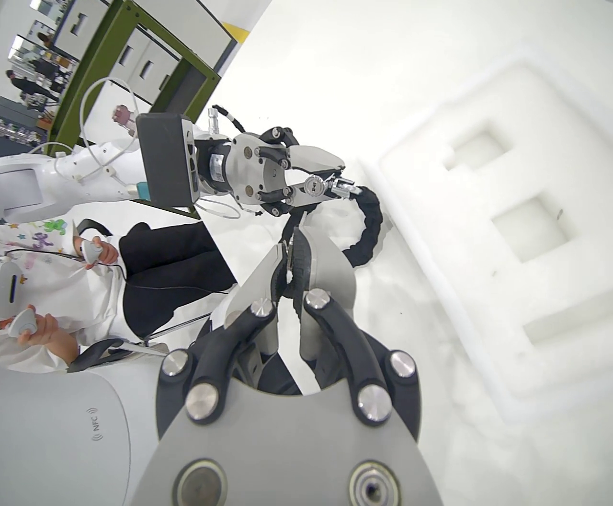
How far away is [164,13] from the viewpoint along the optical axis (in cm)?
130.9

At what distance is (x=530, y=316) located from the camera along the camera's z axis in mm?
178

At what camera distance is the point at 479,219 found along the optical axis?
20.7cm

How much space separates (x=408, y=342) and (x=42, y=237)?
1.017 metres

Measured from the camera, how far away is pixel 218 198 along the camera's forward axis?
0.496 meters

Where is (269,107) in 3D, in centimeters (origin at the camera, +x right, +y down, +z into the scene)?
(-4.6, -26.2, 43.5)

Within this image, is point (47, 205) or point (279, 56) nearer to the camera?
point (47, 205)

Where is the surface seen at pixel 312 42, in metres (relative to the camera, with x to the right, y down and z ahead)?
(0.037, -0.361, 0.394)

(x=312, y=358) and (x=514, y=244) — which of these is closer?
(x=312, y=358)

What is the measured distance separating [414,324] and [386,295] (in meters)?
0.045

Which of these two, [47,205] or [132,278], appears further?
[132,278]

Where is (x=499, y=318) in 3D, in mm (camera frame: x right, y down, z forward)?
(184, 67, 188)

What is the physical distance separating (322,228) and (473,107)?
224 millimetres

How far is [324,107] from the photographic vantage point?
364 millimetres

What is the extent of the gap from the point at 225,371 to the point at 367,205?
199 millimetres

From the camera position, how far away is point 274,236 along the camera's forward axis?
0.390 metres

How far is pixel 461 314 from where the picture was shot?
0.655 ft

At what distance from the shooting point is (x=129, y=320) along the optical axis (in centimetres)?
72.3

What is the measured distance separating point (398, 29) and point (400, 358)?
1.429 feet

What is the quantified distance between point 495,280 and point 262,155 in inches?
9.63

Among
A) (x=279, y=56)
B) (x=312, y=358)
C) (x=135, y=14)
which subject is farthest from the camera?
(x=135, y=14)

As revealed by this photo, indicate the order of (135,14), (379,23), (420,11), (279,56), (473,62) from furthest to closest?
(135,14) > (279,56) > (379,23) > (420,11) > (473,62)

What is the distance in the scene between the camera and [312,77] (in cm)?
38.4
